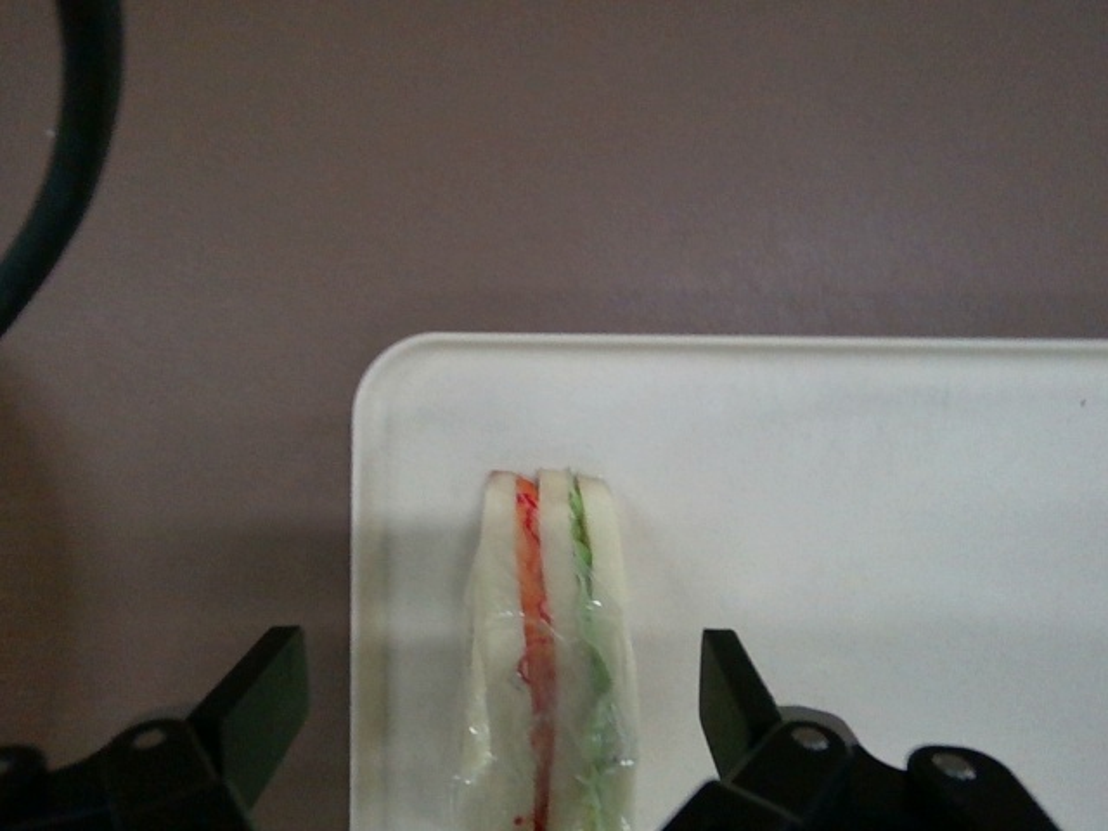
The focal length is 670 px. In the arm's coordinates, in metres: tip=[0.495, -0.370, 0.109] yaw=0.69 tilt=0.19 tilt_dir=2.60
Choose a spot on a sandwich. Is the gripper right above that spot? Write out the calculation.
Sandwich: at (546, 651)
Going straight down, the gripper lands at: (536, 577)
Gap right in the image ≈ 0.004 m
Gap up in the image ≈ -0.022 m
Image right, in the arm's axes = (cos(yaw), sin(yaw)) = (cos(0.69), sin(0.69)) = (0.771, 0.637)
Image up, in the arm's axes = (-sin(yaw), cos(yaw)) = (-0.637, 0.771)
Move = gap right × image right + gap up × image up = 0.004 × (0.771, 0.637) + (-0.022) × (-0.637, 0.771) = (0.017, -0.014) m
New position = tip + move = (0.495, -0.370) + (0.017, -0.014) = (0.512, -0.384) m
Length of the move = √(0.017² + (-0.014)²) = 0.022 m
Lined up (within 0.02 m)? 0.022 ≥ 0.02, so no
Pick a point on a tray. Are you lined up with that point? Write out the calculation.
Tray: at (866, 518)
Going straight down, the gripper lands at: (536, 577)
Gap right in the image ≈ 0.127 m
Gap up in the image ≈ 0.016 m
Image right, in the arm's axes = (cos(yaw), sin(yaw)) = (cos(0.69), sin(0.69)) = (0.771, 0.637)
Image up, in the arm's axes = (-sin(yaw), cos(yaw)) = (-0.637, 0.771)
Move = gap right × image right + gap up × image up = 0.127 × (0.771, 0.637) + 0.016 × (-0.637, 0.771) = (0.088, 0.093) m
New position = tip + move = (0.495, -0.370) + (0.088, 0.093) = (0.583, -0.277) m
Length of the move = √(0.088² + 0.093²) = 0.128 m
Lined up (within 0.02 m)? 0.128 ≥ 0.02, so no
